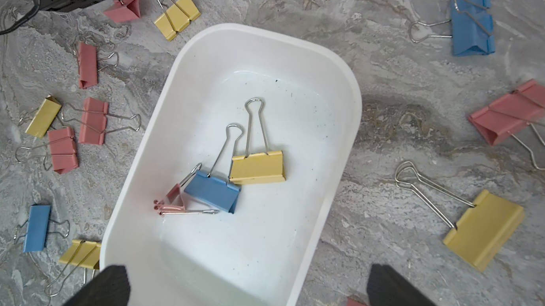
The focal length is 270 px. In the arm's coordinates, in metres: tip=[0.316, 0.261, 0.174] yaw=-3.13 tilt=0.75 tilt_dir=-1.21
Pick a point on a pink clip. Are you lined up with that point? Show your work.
Pink clip: pixel (516, 109)
Spot straight below the gripper: (303, 228)
Error right in the image ≈ 0.166 m
Error up in the image ≈ 0.087 m
Image right, in the arm's axes = (cos(yaw), sin(yaw)) = (cos(-3.13), sin(-3.13)) = (-1.000, -0.012)
Image up, in the arm's axes = (-sin(yaw), cos(yaw)) = (0.012, -1.000)
Move = error right × image right + error up × image up = 0.166 × (-1.000, -0.012) + 0.087 × (0.012, -1.000) = (-0.165, -0.089) m
Goal = tip + move = (0.316, 0.261) + (-0.165, -0.089) = (0.151, 0.172) m
Length of the move = √((-0.165)² + (-0.089)²) = 0.187 m
Lined up (within 0.02 m)? 0.187 ≥ 0.02, so no
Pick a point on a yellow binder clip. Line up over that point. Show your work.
Yellow binder clip: pixel (485, 227)
Spot straight below the gripper: (303, 228)
Error right in the image ≈ 0.134 m
Error up in the image ≈ 0.005 m
Image right, in the arm's axes = (cos(yaw), sin(yaw)) = (cos(-3.13), sin(-3.13)) = (-1.000, -0.012)
Image up, in the arm's axes = (-sin(yaw), cos(yaw)) = (0.012, -1.000)
Move = error right × image right + error up × image up = 0.134 × (-1.000, -0.012) + 0.005 × (0.012, -1.000) = (-0.134, -0.007) m
Goal = tip + move = (0.316, 0.261) + (-0.134, -0.007) = (0.182, 0.254) m
Length of the move = √((-0.134)² + (-0.007)²) = 0.134 m
Lined up before moving (within 0.02 m)? 0.134 ≥ 0.02, so no
